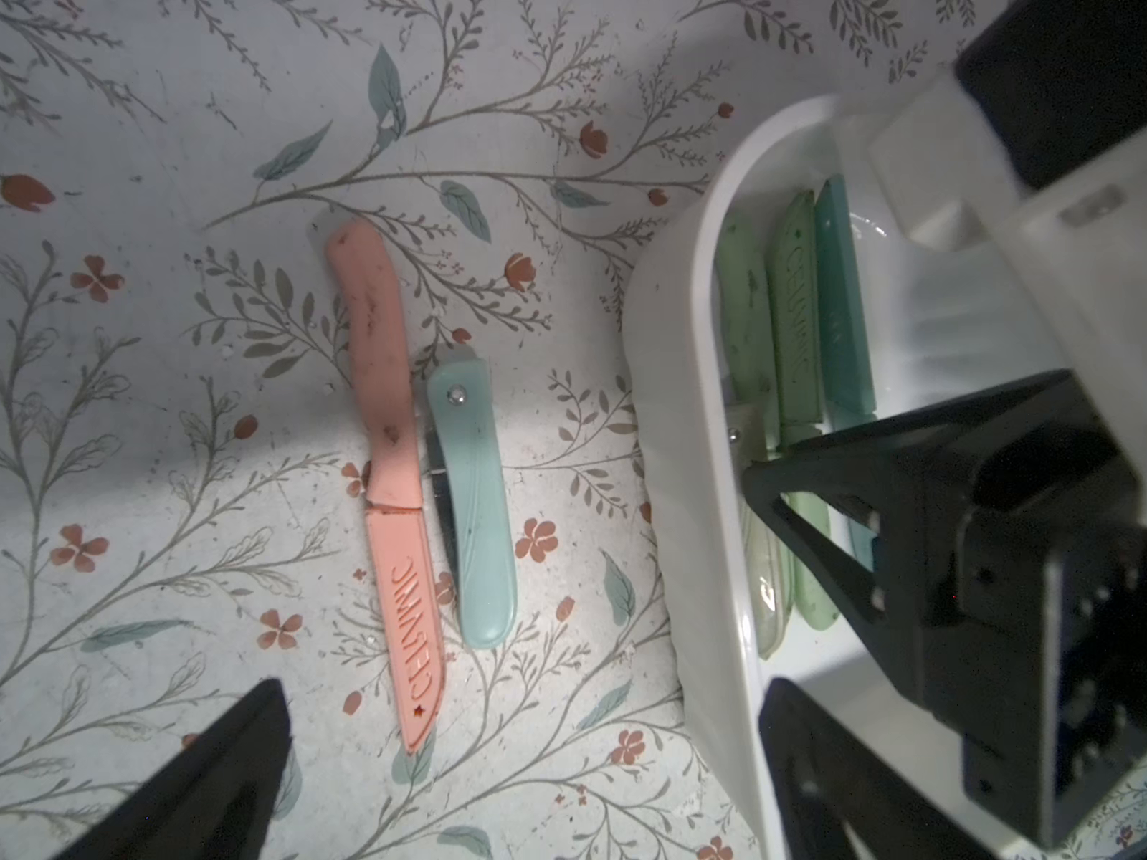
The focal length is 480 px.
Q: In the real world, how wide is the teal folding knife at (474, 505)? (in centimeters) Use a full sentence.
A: The breadth of the teal folding knife at (474, 505) is about 2.4 centimeters.
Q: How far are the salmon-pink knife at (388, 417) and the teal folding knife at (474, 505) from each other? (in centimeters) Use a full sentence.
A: The distance of the salmon-pink knife at (388, 417) from the teal folding knife at (474, 505) is about 4.0 centimeters.
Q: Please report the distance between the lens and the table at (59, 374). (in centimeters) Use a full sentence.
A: The table at (59, 374) appears at a camera distance of 14.0 centimeters.
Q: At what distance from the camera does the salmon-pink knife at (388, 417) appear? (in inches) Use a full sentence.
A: Measured from the camera, the salmon-pink knife at (388, 417) is 6.2 inches away.
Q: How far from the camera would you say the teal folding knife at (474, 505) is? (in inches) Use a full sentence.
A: Looking through the camera, the teal folding knife at (474, 505) is about 6.5 inches away.
